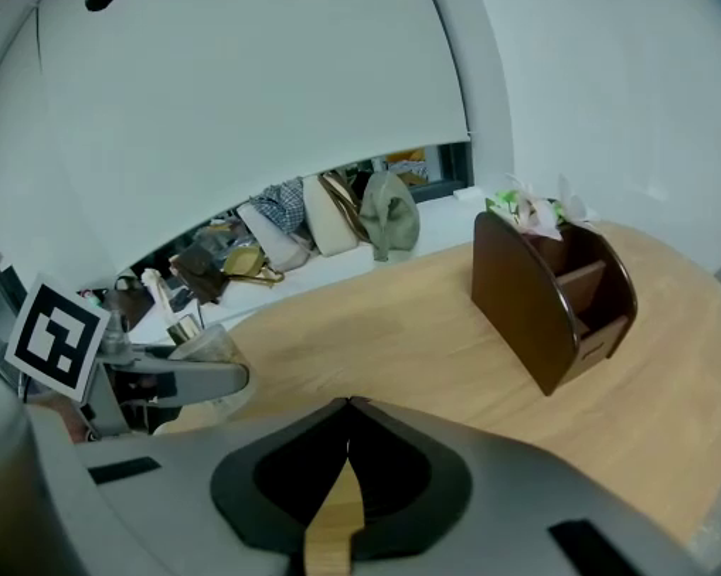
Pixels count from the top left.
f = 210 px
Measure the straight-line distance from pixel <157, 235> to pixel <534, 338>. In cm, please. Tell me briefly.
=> The direct distance between pixel <157, 235> and pixel <534, 338> works out to 117.3 centimetres.
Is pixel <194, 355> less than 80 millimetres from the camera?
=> nope
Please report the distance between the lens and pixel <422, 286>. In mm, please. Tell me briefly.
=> The camera is separated from pixel <422, 286> by 329 millimetres.
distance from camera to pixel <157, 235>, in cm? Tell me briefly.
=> The camera sees pixel <157, 235> at a depth of 68.6 centimetres.
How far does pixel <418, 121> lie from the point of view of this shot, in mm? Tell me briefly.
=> The z-distance from the camera to pixel <418, 121> is 666 millimetres.
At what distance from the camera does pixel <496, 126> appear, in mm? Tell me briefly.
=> The range from the camera to pixel <496, 126> is 589 millimetres.
